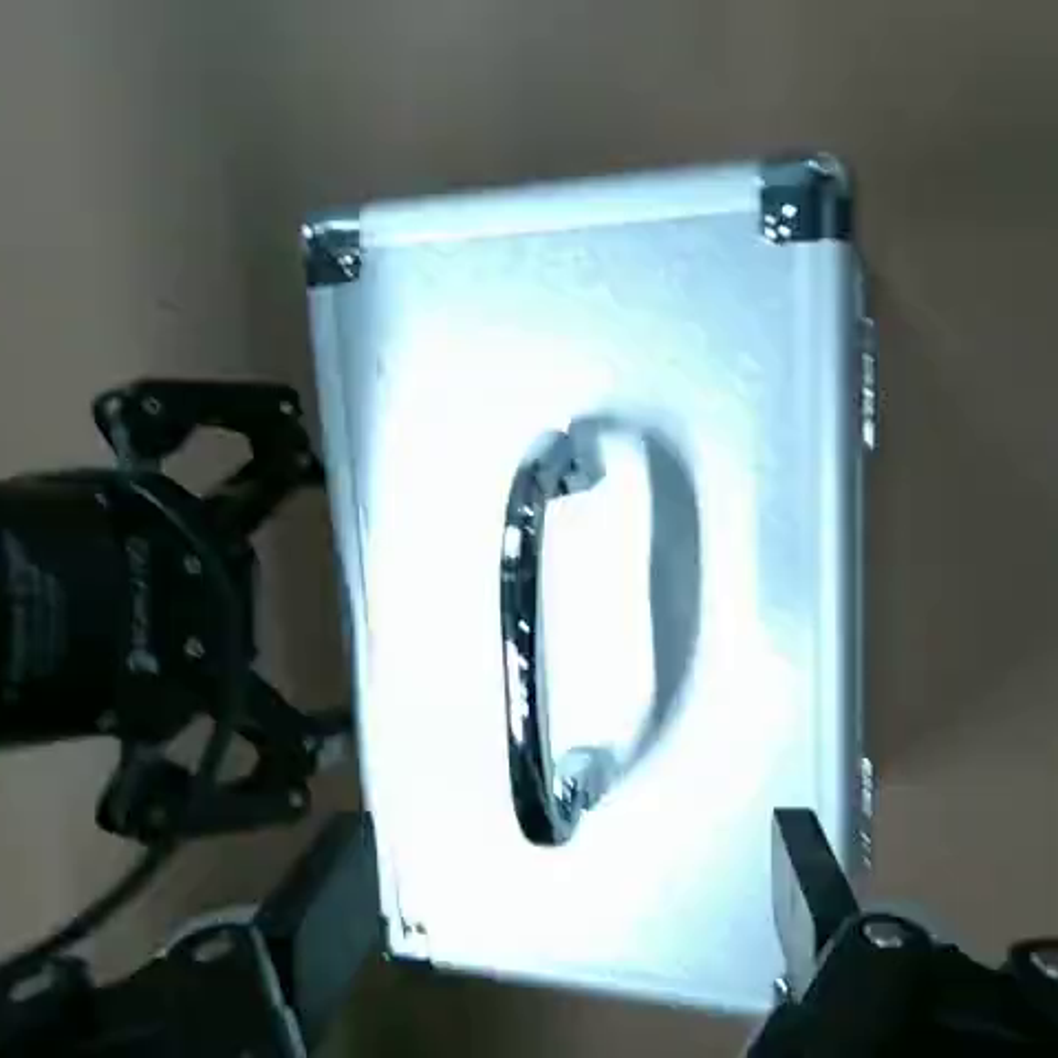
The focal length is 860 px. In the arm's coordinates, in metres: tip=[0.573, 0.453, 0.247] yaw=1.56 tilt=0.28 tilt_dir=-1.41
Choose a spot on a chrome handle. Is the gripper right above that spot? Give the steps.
Chrome handle: pixel (552, 792)
Spot straight below the gripper: (685, 675)
Error right in the image ≈ -0.026 m
Error up in the image ≈ -0.020 m
Image right, in the arm's axes = (cos(yaw), sin(yaw)) = (cos(1.56), sin(1.56)) = (0.011, 1.000)
Image up, in the arm's axes = (-sin(yaw), cos(yaw)) = (-1.000, 0.011)
Move = error right × image right + error up × image up = -0.026 × (0.011, 1.000) + (-0.020) × (-1.000, 0.011) = (0.020, -0.026) m
Target = tip + move = (0.573, 0.453) + (0.020, -0.026) = (0.593, 0.427) m
Length of the move = √(0.020² + (-0.026)²) = 0.033 m
Lined up (within 0.02 m)? 0.033 ≥ 0.02, so no
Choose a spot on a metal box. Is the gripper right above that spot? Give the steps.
Metal box: pixel (591, 384)
Spot straight below the gripper: (685, 675)
Error right in the image ≈ -0.024 m
Error up in the image ≈ 0.081 m
Image right, in the arm's axes = (cos(yaw), sin(yaw)) = (cos(1.56), sin(1.56)) = (0.011, 1.000)
Image up, in the arm's axes = (-sin(yaw), cos(yaw)) = (-1.000, 0.011)
Move = error right × image right + error up × image up = -0.024 × (0.011, 1.000) + 0.081 × (-1.000, 0.011) = (-0.081, -0.023) m
Target = tip + move = (0.573, 0.453) + (-0.081, -0.023) = (0.492, 0.430) m
Length of the move = √((-0.081)² + (-0.023)²) = 0.084 m
Lined up (within 0.02 m)? 0.084 ≥ 0.02, so no
